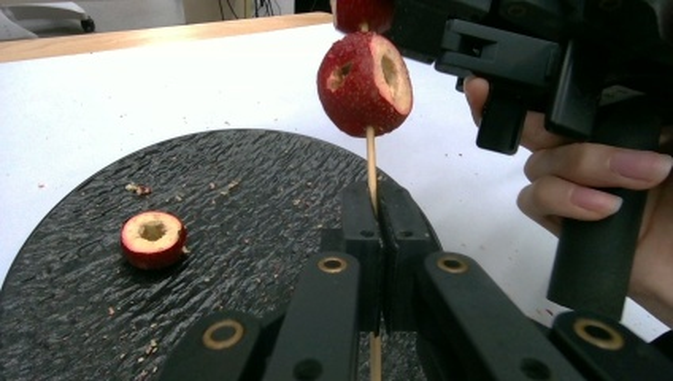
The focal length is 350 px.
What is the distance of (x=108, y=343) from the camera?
0.142 m

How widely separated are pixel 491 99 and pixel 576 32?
44 millimetres

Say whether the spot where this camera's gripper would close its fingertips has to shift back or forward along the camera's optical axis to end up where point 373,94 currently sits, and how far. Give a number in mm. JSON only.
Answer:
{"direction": "back", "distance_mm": 29}

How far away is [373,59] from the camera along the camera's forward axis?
0.273 feet

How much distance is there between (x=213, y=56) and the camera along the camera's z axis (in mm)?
372

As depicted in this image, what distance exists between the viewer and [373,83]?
8.3 cm

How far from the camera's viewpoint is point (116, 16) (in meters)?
1.455

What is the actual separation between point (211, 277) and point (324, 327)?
13.9cm

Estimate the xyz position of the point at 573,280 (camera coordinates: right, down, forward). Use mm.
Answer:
(86, 32, 123)

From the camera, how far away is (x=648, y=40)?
0.340ft

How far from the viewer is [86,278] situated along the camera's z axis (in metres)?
0.158

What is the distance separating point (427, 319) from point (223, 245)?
0.146 m

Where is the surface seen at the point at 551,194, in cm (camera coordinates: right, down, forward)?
(8.1, 0.1, 12.9)

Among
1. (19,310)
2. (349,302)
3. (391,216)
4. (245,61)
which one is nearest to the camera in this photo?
(349,302)

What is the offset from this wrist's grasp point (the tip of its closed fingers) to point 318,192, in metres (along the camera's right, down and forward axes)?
(-0.022, -0.006, 0.117)

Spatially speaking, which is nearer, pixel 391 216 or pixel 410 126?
pixel 391 216

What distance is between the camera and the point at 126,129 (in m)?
0.261

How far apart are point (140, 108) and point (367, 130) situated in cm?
25.9

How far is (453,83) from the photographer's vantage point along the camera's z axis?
1.417ft

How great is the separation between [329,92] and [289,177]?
14.7cm

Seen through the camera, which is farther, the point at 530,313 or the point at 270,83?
the point at 270,83

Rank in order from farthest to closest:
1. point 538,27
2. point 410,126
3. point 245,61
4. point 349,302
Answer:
point 245,61, point 410,126, point 538,27, point 349,302

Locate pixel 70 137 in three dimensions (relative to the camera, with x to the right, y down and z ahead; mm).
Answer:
(-190, -38, 244)

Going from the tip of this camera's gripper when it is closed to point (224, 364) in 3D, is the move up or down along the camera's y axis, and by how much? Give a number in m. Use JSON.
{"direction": "down", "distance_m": 0.019}

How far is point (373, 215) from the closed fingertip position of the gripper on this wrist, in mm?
25

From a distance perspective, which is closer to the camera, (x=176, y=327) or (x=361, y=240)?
(x=361, y=240)

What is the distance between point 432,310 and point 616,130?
0.387 feet
